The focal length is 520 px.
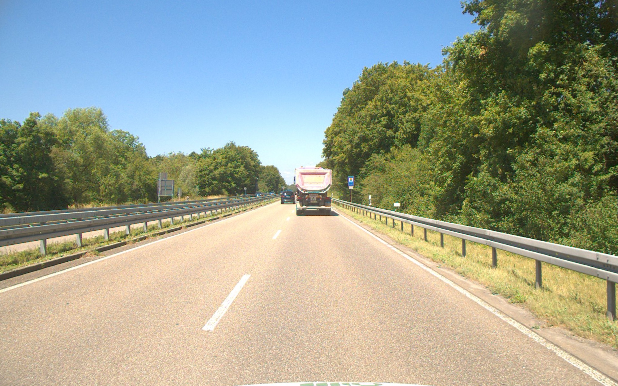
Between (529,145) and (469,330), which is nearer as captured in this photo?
(469,330)

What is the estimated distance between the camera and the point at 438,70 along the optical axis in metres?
23.2

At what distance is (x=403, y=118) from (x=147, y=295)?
137 feet

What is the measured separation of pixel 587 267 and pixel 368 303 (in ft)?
9.62

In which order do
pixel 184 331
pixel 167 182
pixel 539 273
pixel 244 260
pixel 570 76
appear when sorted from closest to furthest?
pixel 184 331 → pixel 539 273 → pixel 244 260 → pixel 570 76 → pixel 167 182

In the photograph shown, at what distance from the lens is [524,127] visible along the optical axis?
15308 millimetres

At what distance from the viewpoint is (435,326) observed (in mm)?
5990

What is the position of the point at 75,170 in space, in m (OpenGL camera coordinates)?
(-25.72, 1.97, -55.93)

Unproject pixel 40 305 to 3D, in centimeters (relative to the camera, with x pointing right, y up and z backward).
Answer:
(-368, -149, -700)

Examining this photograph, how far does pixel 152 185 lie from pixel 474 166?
60637 mm

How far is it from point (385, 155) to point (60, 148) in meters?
31.1

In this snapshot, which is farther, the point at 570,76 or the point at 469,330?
the point at 570,76

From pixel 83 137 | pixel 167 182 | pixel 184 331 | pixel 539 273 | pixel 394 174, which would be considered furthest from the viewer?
pixel 167 182

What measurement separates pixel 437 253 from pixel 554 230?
10.9 feet

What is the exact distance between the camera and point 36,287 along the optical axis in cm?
850

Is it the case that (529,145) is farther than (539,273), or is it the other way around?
(529,145)

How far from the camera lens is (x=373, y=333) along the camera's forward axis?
5756mm

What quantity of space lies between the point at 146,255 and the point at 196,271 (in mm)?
3273

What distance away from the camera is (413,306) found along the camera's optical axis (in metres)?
7.07

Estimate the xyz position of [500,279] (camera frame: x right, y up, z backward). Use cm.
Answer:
(310, -141, -866)

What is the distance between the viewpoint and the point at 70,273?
395 inches

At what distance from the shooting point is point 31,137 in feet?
133

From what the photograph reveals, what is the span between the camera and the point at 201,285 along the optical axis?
863 centimetres
